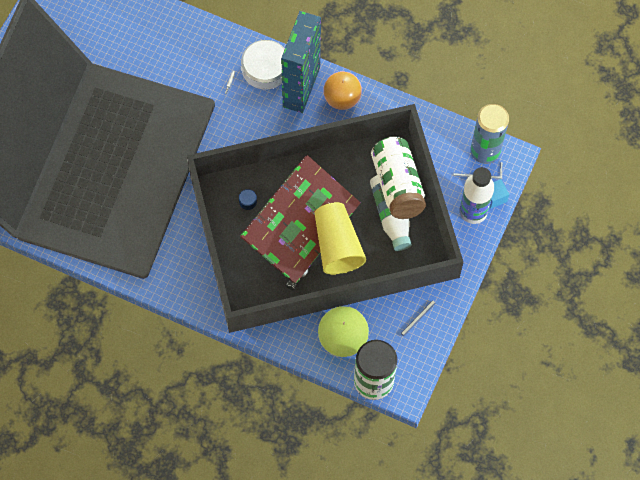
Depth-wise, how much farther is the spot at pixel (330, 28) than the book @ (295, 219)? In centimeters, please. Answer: 111
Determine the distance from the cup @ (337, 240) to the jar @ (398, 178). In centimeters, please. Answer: 15
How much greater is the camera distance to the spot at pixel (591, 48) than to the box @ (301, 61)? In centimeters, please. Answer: 111
